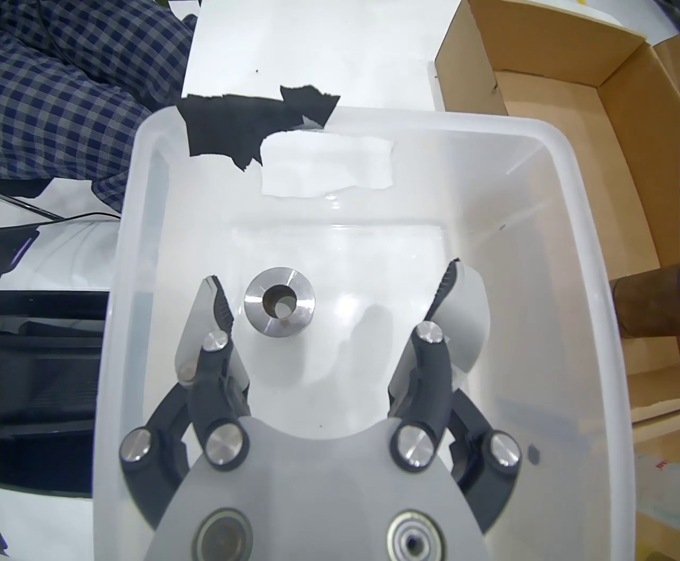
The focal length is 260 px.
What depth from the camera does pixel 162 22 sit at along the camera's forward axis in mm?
322

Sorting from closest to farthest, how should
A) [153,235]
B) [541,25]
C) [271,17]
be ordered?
1. [153,235]
2. [541,25]
3. [271,17]

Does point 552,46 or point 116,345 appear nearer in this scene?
point 116,345

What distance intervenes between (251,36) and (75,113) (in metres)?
0.24

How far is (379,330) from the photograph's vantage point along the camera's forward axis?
0.607ft

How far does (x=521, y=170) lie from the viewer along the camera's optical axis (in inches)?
5.08

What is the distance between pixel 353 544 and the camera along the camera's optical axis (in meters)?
0.04

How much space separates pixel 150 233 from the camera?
0.330 feet

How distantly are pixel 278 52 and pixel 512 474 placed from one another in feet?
1.12

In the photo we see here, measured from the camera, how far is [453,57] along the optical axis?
0.683ft

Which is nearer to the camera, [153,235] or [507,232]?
[153,235]

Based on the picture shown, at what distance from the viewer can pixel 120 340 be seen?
8.3 centimetres

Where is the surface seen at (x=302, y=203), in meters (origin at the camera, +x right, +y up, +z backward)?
(-0.019, 0.046, -0.173)

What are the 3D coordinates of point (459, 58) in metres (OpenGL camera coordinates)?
(0.109, 0.179, -0.200)

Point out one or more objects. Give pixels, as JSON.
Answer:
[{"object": "shiny metal ring", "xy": [279, 304]}, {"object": "clear plastic bin", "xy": [127, 211]}]

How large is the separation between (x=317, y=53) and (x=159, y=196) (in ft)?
0.78

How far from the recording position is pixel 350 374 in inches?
6.97

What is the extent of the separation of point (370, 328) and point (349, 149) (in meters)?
0.12
